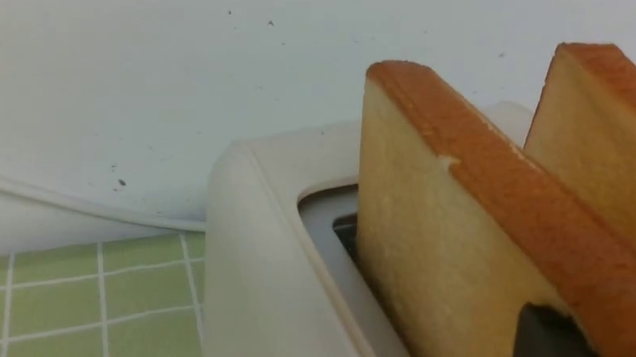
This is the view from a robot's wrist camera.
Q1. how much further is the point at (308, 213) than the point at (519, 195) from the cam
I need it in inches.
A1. By about 3.6 inches.

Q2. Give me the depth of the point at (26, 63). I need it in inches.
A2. 14.5 inches.

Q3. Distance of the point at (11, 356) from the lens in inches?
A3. I'd estimate 14.4 inches.

